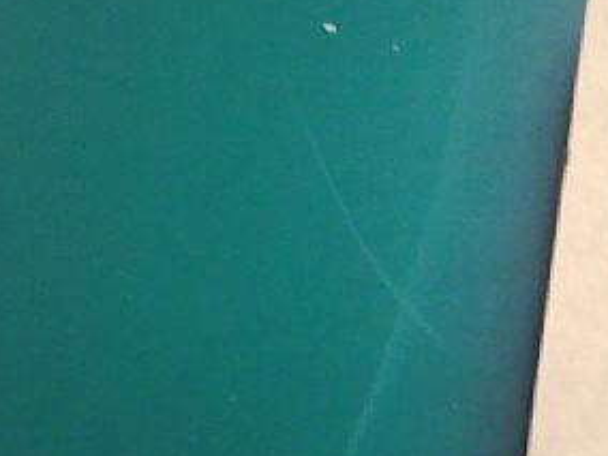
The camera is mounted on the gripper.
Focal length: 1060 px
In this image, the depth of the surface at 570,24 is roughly 14.7 in.
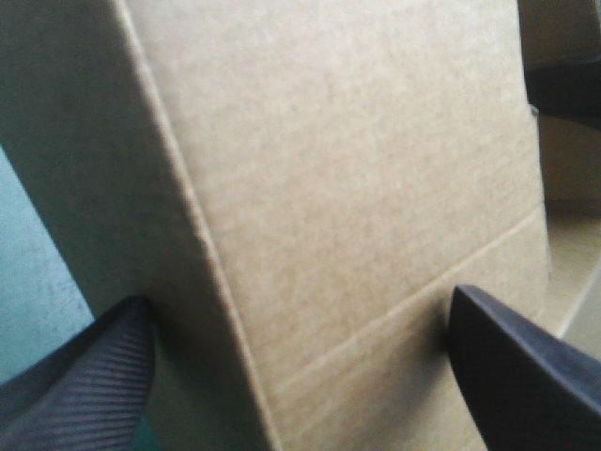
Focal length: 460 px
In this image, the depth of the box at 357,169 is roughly 4.1 in.
